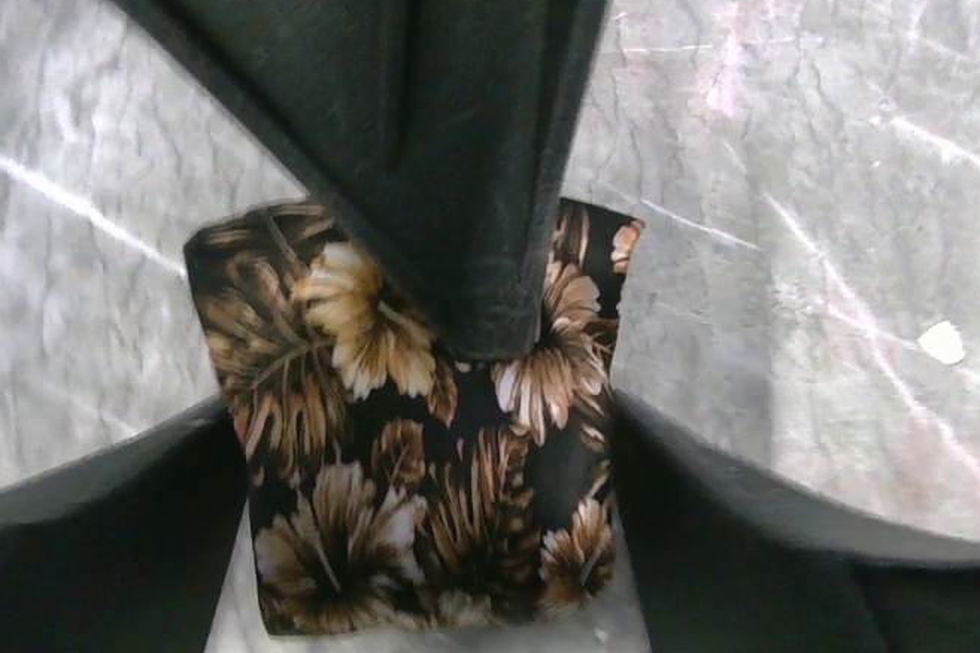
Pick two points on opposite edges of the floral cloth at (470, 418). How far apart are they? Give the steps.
Physical span ~ 5.5 cm
Edge pixels: (231, 418), (607, 418)
Span in the image = 607 - 231 = 376 px
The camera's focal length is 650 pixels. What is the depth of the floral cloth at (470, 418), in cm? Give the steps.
Depth = focal length * physical span / span in the image = 650 * 5.5 / 376 = 9.5 cm
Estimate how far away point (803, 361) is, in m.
0.157
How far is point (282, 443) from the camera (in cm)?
8.9
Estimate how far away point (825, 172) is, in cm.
16.4
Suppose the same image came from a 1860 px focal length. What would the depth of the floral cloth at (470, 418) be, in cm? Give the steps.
Depth = focal length * physical span / span in the image = 1860 * 5.5 / 376 = 27.2 cm
